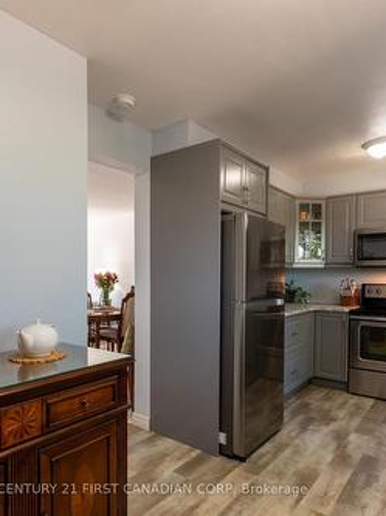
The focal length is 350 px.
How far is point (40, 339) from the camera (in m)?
1.438
